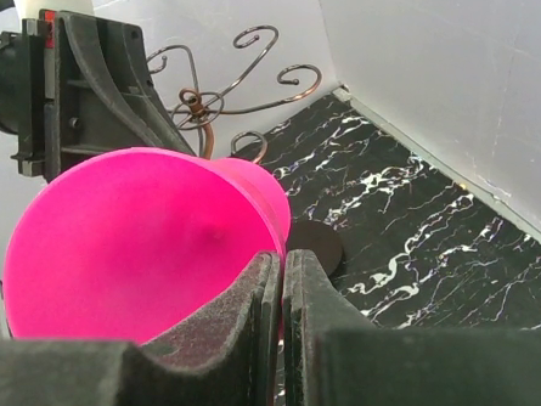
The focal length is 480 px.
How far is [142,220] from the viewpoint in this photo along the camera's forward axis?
7.09 inches

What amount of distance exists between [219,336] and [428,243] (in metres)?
0.641

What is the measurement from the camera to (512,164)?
2.101 ft

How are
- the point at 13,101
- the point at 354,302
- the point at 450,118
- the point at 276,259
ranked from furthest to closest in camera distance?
the point at 450,118 > the point at 354,302 > the point at 13,101 > the point at 276,259

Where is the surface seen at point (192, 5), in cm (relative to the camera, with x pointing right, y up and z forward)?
(-12.0, 30.8, 75.6)

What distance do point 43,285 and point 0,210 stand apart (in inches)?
29.20

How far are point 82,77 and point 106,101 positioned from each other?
0.022 metres

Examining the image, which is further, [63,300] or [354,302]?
[354,302]

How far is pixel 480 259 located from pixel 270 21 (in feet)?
1.732

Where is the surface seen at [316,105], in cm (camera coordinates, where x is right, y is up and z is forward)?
(9.3, 19.3, 94.3)

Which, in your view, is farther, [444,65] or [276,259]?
[444,65]

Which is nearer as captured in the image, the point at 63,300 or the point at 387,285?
the point at 63,300

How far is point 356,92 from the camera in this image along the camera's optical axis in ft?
3.049

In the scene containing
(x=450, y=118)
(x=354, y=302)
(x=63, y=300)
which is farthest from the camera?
(x=450, y=118)

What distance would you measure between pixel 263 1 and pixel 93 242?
2.389ft

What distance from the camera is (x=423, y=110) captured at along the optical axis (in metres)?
0.762

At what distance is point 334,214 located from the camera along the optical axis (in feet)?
2.485

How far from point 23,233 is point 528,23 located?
21.37 inches

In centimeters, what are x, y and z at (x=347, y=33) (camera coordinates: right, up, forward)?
(13.7, 30.2, 84.3)

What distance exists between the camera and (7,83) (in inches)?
11.47

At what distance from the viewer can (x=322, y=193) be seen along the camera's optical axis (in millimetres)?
791

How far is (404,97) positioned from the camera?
2.590ft

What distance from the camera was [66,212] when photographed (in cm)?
16.4
